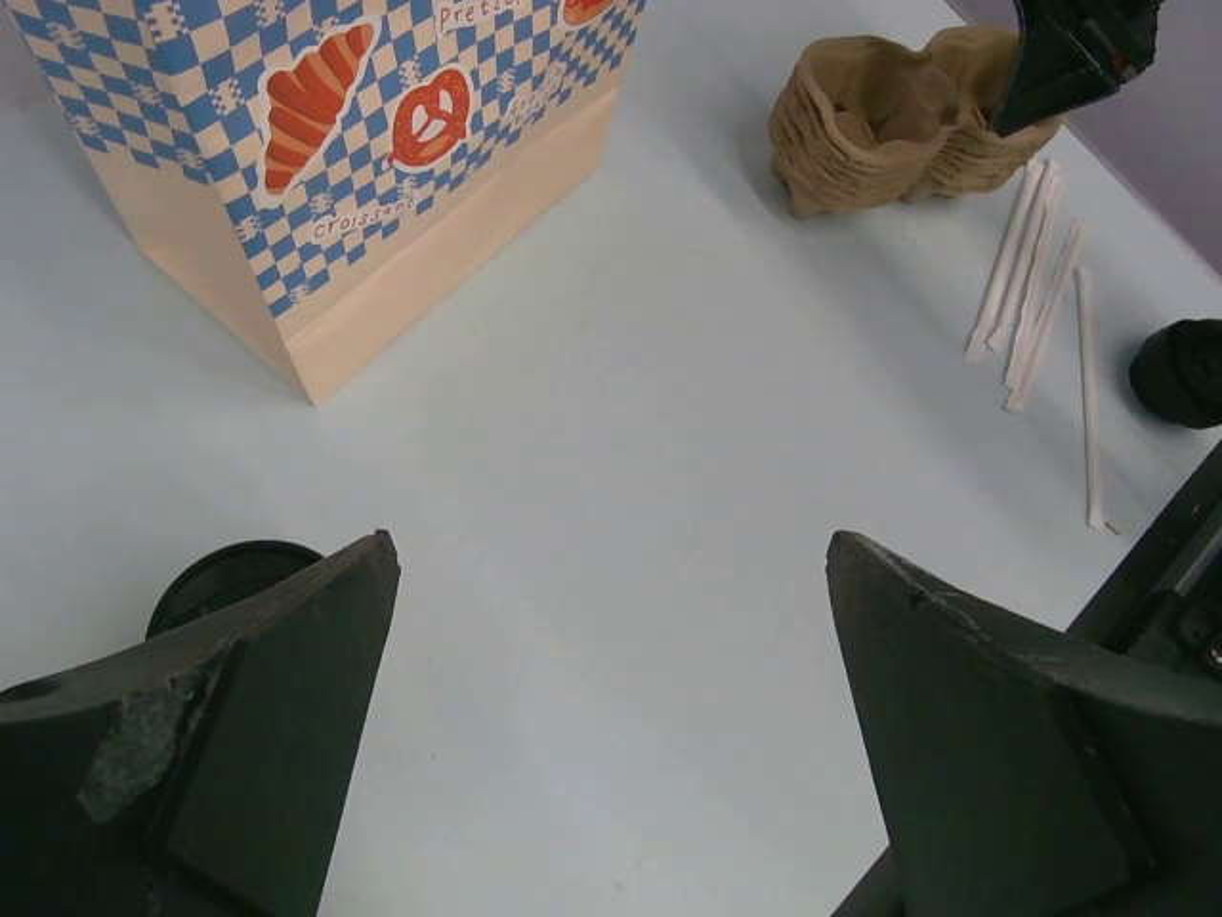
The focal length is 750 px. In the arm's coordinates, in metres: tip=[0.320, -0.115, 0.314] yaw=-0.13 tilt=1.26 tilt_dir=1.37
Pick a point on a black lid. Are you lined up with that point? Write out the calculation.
Black lid: pixel (230, 574)
Where the gripper would land, going straight down: (503, 684)
Gap right in the image ≈ -0.126 m
Gap up in the image ≈ 0.036 m
Image right, in the arm's axes = (cos(yaw), sin(yaw)) = (cos(-0.13), sin(-0.13)) = (0.992, -0.130)
Image up, in the arm's axes = (-sin(yaw), cos(yaw)) = (0.130, 0.992)
Move = gap right × image right + gap up × image up = -0.126 × (0.992, -0.130) + 0.036 × (0.130, 0.992) = (-0.120, 0.052) m
Goal = tip + move = (0.320, -0.115) + (-0.120, 0.052) = (0.200, -0.063) m
Length of the move = √((-0.120)² + 0.052²) = 0.131 m
Lined up (within 0.02 m)? 0.131 ≥ 0.02, so no
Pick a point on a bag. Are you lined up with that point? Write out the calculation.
Bag: pixel (325, 153)
Where the gripper would land, going straight down: (503, 684)
Gap right in the image ≈ -0.095 m
Gap up in the image ≈ 0.196 m
Image right, in the arm's axes = (cos(yaw), sin(yaw)) = (cos(-0.13), sin(-0.13)) = (0.992, -0.130)
Image up, in the arm's axes = (-sin(yaw), cos(yaw)) = (0.130, 0.992)
Move = gap right × image right + gap up × image up = -0.095 × (0.992, -0.130) + 0.196 × (0.130, 0.992) = (-0.069, 0.207) m
Goal = tip + move = (0.320, -0.115) + (-0.069, 0.207) = (0.251, 0.092) m
Length of the move = √((-0.069)² + 0.207²) = 0.218 m
Lined up (within 0.02 m)? 0.218 ≥ 0.02, so no
